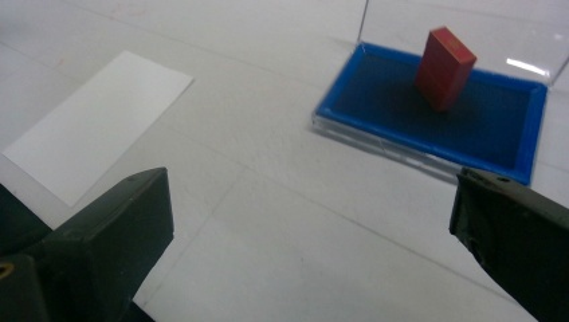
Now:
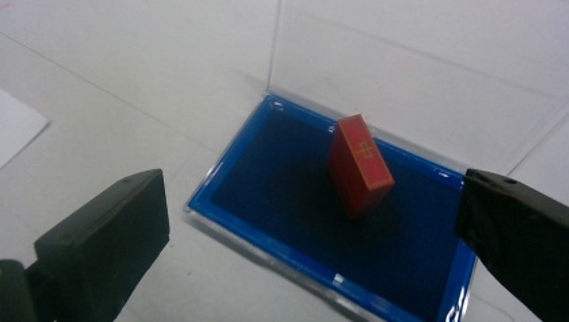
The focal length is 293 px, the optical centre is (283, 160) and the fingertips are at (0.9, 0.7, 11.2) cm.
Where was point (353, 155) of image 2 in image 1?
[444, 47]
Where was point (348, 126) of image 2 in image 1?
[438, 33]
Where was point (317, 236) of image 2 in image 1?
[415, 124]
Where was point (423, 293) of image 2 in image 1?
[501, 152]
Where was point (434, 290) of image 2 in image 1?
[509, 150]
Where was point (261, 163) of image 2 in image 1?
[363, 85]
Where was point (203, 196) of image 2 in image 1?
[325, 106]
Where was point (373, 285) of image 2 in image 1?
[462, 149]
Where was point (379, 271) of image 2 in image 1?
[465, 141]
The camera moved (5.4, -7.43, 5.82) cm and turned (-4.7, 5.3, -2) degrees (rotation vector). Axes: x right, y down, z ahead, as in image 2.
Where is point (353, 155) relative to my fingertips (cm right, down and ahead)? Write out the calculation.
In image 1: (444, 47)
Lens distortion: small
With the camera's turn undone = (444, 47) rotated by (4.7, -5.3, 2) degrees = (419, 30)
Parallax in y = 30 − 155 = -125 px
Pixels from centre = 30 − 160 = -130 px
Depth = (focal length × move down − pixels from centre × move ahead) / parallax = (293 × (-7.43) − (-130) × 5.82) / (-125) = (-2176.99 − (-756.6)) / (-125) = -1420.39 / (-125) = 11.4 cm
Right of the camera = (x − centre x) × depth / focal length = (353 − 283) × 11.4 / 293 = 2.7 cm
Down from the camera = (y − centre y) × depth / focal length = (155 − 160) × 11.4 / 293 = -0.2 cm
From the fingertips = (right, down, depth) − fingertips = (2.7, -0.2, 11.4) − (0.9, 0.7, 11.2) = (1.8, -0.9, 0.2) cm
Between the fingers? yes
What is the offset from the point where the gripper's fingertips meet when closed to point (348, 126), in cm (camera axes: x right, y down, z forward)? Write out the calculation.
In image 1: (438, 33)
Lens distortion: small
With the camera's turn undone = (438, 33) rotated by (4.7, -5.3, 2) degrees = (415, 15)
Parallax in y = 15 − 126 = -111 px
Pixels from centre = 15 − 160 = -145 px
Depth = (focal length × move down − pixels from centre × move ahead) / parallax = (293 × (-7.43) − (-145) × 5.82) / (-111) = (-2176.99 − (-843.9)) / (-111) = -1333.09 / (-111) = 12.0 cm
Right of the camera = (x − centre x) × depth / focal length = (348 − 283) × 12.0 / 293 = 2.7 cm
Down from the camera = (y − centre y) × depth / focal length = (126 − 160) × 12.0 / 293 = -1.4 cm
From the fingertips = (right, down, depth) − fingertips = (2.7, -1.4, 12.0) − (0.9, 0.7, 11.2) = (1.8, -2.1, 0.8) cm
Between the fingers? maybe
